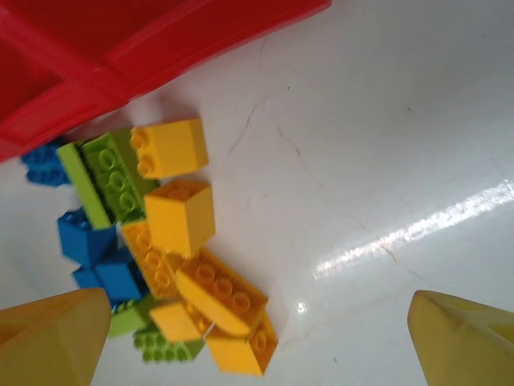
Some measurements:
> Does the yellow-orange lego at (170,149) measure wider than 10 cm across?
no
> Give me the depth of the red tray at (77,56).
5.7 in
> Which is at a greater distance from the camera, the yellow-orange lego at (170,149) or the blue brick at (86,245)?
the blue brick
